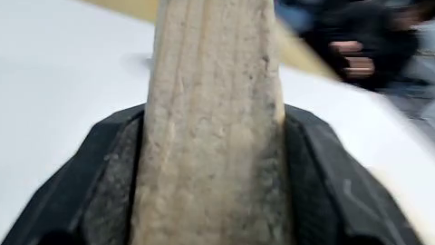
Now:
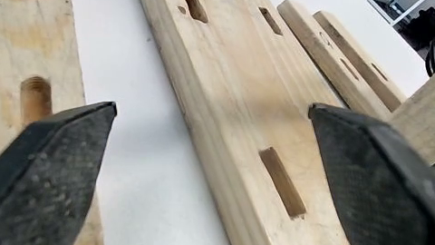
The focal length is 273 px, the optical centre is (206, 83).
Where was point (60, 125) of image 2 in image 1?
on the gripper
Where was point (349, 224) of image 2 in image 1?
on the gripper
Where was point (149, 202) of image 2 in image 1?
out of view
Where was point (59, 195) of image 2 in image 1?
on the gripper
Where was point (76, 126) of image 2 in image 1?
on the gripper
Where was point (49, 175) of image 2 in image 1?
on the gripper
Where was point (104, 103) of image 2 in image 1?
on the gripper
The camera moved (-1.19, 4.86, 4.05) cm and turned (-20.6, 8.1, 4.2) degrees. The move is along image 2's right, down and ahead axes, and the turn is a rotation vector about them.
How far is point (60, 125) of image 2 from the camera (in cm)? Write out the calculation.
In image 1: it moves with the camera, so can't triangulate
Depth ≈ 6.7 cm
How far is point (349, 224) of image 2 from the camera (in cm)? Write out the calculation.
In image 1: it moves with the camera, so can't triangulate
Depth ≈ 7.3 cm
